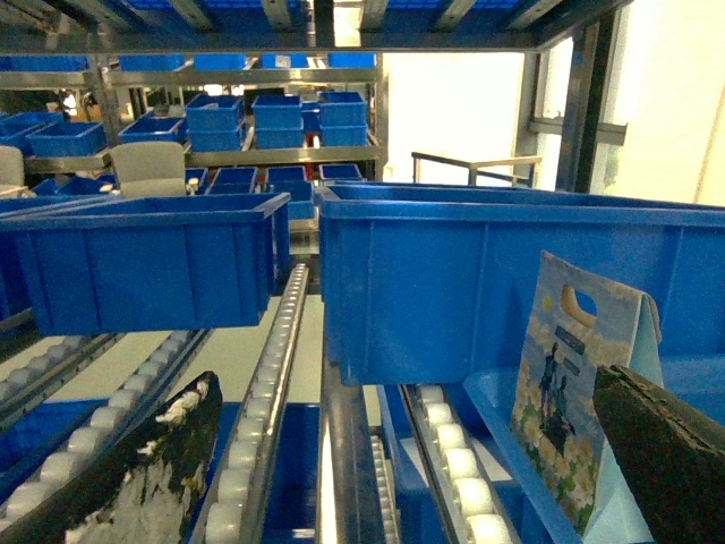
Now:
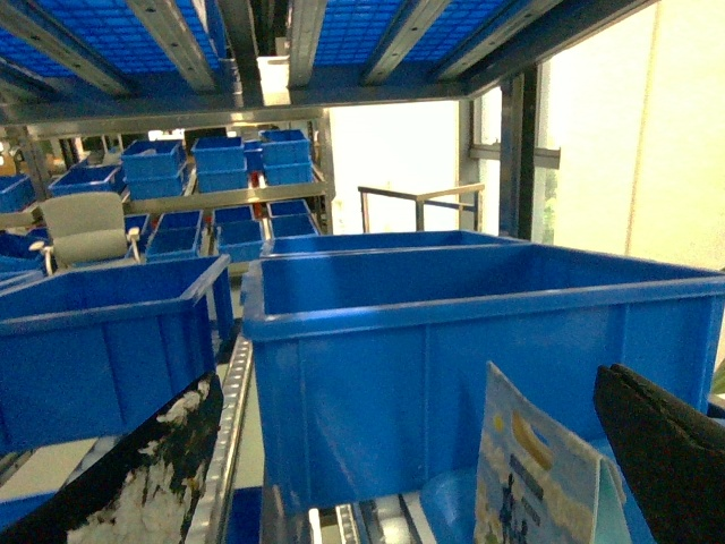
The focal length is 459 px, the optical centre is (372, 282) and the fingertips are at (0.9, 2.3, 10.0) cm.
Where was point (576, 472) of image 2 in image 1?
[618, 315]
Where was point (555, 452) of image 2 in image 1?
[600, 307]
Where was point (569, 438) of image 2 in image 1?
[615, 287]
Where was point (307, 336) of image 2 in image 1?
[378, 219]
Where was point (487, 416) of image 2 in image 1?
[536, 301]
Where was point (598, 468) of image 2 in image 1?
[639, 304]
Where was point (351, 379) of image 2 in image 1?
[413, 266]
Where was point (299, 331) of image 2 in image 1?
[371, 214]
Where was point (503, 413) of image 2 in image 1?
[553, 292]
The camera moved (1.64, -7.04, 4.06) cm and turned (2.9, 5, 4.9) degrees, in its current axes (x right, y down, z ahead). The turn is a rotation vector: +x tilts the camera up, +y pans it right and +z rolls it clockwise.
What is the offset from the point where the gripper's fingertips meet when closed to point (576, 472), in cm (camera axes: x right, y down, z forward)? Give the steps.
Same point in image 1: (618, 315)
Lens distortion: small
Corrected for the turn = (618, 315) rotated by (-2.9, -5, -4.9) degrees = (572, 318)
Shift in y = 318 - 472 = -154 px
Pixels from centre = 318 - 282 = 36 px
Depth = (focal length × move down - pixels from centre × move ahead) / shift = (459 × (-7.04) - 36 × 4.06) / (-154) = (-3231.36 - 146.16) / (-154) = -3377.52 / (-154) = 21.9 cm
Right of the camera = (x - centre x) × depth / focal length = (576 - 372) × 21.9 / 459 = 9.7 cm
Down from the camera = (y - centre y) × depth / focal length = (472 - 282) × 21.9 / 459 = 9.1 cm
Offset = (right, down, depth) - fingertips = (9.7, 9.1, 21.9) - (0.9, 2.3, 10.0) = (8.8, 6.8, 11.9) cm
Would closing now pinch that exact spot? no
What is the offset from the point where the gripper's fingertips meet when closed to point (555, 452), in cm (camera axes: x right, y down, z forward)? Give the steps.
Same point in image 1: (600, 307)
Lens distortion: small
Corrected for the turn = (600, 307) rotated by (-2.9, -5, -4.9) degrees = (555, 312)
Shift in y = 312 - 452 = -140 px
Pixels from centre = 312 - 282 = 30 px
Depth = (focal length × move down - pixels from centre × move ahead) / shift = (459 × (-7.04) - 30 × 4.06) / (-140) = (-3231.36 - 121.8) / (-140) = -3353.16 / (-140) = 24.0 cm
Right of the camera ≈ 9.6 cm
Down from the camera ≈ 9.0 cm
Offset = (right, down, depth) - fingertips = (9.6, 9.0, 24.0) - (0.9, 2.3, 10.0) = (8.7, 6.7, 14.0) cm
Would closing now pinch that exact spot? no
